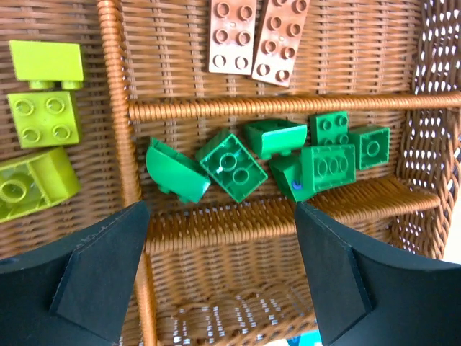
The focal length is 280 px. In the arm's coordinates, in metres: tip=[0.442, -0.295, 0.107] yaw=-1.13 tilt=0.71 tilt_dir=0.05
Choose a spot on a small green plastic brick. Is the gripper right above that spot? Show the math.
Small green plastic brick: pixel (225, 158)
Where the gripper would land: (201, 185)
Error right in the image: about 0.022 m
Error up in the image: about 0.015 m
Image right, in the arm's axes = (cos(yaw), sin(yaw)) = (cos(-1.13), sin(-1.13)) = (0.427, -0.904)
Image up, in the arm's axes = (-sin(yaw), cos(yaw)) = (0.904, 0.427)
Move = error right * image right + error up * image up = 0.022 * (0.427, -0.904) + 0.015 * (0.904, 0.427) = (0.023, -0.013) m
Goal = tip + move = (0.442, -0.295) + (0.023, -0.013) = (0.465, -0.308) m
Distance to move = sqrt(0.023^2 + (-0.013)^2) = 0.026 m
Lined up (within 0.02 m)? 0.026 >= 0.02, so no
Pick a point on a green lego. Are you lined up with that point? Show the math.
Green lego: pixel (39, 180)
Where the gripper would land: (201, 185)
Error right in the image: about -0.097 m
Error up in the image: about 0.009 m
Image right, in the arm's axes = (cos(yaw), sin(yaw)) = (cos(-1.13), sin(-1.13)) = (0.427, -0.904)
Image up, in the arm's axes = (-sin(yaw), cos(yaw)) = (0.904, 0.427)
Move = error right * image right + error up * image up = -0.097 * (0.427, -0.904) + 0.009 * (0.904, 0.427) = (-0.033, 0.092) m
Goal = tip + move = (0.442, -0.295) + (-0.033, 0.092) = (0.409, -0.203) m
Distance to move = sqrt((-0.033)^2 + 0.092^2) = 0.098 m
Lined up (within 0.02 m)? 0.098 >= 0.02, so no
